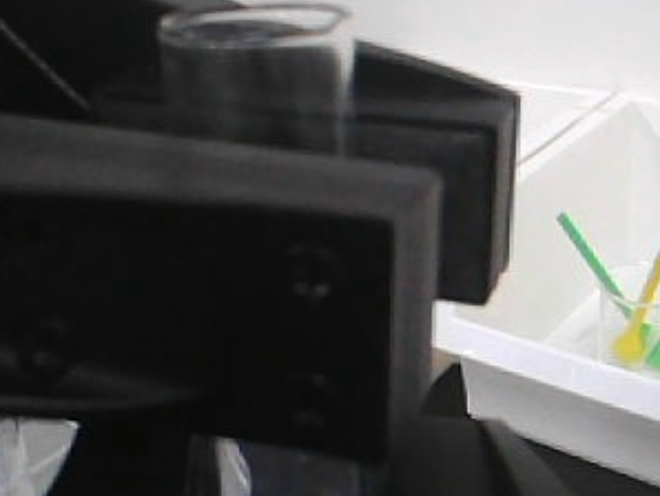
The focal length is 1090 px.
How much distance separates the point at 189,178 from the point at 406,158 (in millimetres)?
43

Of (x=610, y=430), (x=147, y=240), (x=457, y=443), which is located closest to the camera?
(x=147, y=240)

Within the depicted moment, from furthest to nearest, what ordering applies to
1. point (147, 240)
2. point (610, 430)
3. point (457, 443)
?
point (610, 430) → point (457, 443) → point (147, 240)

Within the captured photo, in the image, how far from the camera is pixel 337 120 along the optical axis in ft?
0.341

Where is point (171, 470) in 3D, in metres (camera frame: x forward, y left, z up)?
(0.096, 0.014, -0.019)

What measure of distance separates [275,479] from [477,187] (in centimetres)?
4.1

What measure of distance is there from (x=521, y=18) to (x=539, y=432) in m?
0.293

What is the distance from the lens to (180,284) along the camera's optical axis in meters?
0.085

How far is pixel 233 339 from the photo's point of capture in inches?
3.36

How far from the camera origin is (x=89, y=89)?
140 mm

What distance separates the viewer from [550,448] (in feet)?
1.846

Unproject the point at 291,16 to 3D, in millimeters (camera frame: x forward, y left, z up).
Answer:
(105, 4, 22)

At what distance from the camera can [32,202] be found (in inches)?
3.36

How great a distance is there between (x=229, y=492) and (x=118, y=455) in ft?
0.041

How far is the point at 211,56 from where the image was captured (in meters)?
0.099

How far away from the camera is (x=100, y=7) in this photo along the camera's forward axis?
13.6cm

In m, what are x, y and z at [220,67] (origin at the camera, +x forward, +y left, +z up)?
(0.100, 0.010, 0.017)

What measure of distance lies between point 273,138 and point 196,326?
0.078ft

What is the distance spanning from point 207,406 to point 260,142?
27 millimetres

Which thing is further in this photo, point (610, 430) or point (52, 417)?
point (610, 430)

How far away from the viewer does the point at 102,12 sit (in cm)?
13.7

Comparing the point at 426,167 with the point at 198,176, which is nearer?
the point at 198,176
